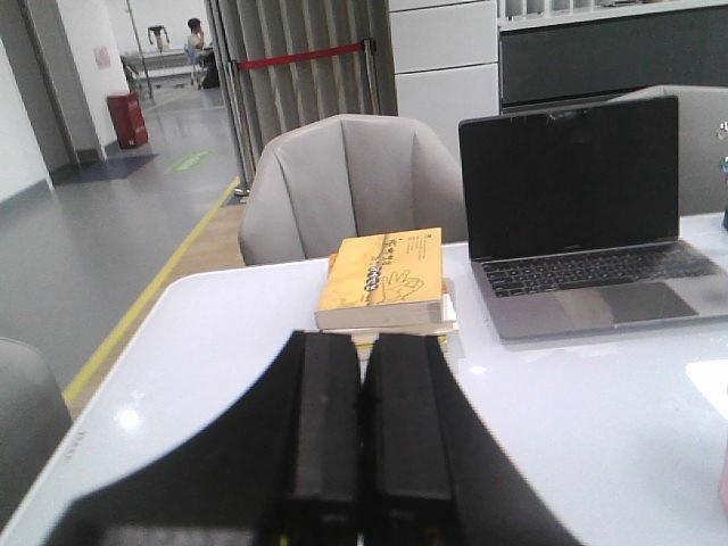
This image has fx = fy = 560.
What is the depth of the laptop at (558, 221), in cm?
79.0
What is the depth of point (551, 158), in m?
0.79
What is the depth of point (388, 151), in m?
1.17
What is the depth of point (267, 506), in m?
0.07
